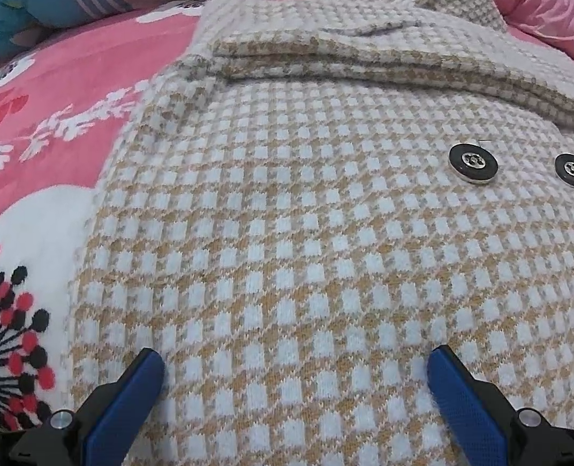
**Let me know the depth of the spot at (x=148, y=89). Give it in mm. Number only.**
176

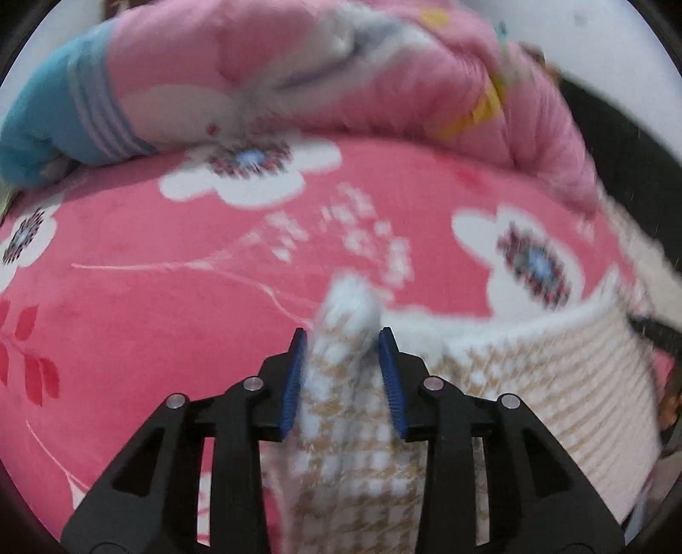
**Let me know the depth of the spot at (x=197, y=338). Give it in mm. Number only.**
159

